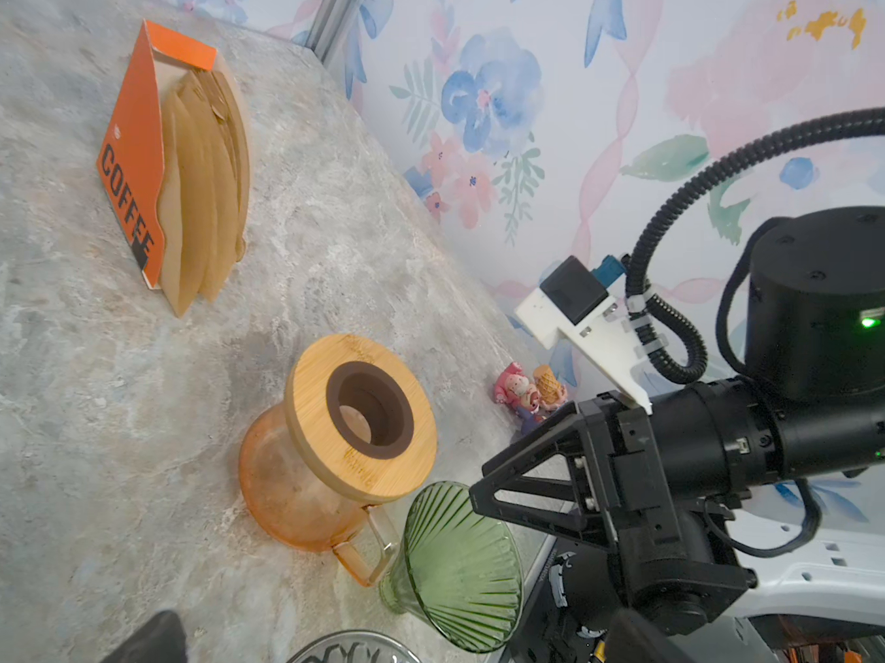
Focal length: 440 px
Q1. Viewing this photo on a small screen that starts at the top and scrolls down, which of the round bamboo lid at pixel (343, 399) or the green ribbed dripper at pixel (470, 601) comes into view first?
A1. the round bamboo lid

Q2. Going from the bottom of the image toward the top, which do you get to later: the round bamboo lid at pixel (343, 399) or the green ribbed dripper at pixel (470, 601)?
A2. the round bamboo lid

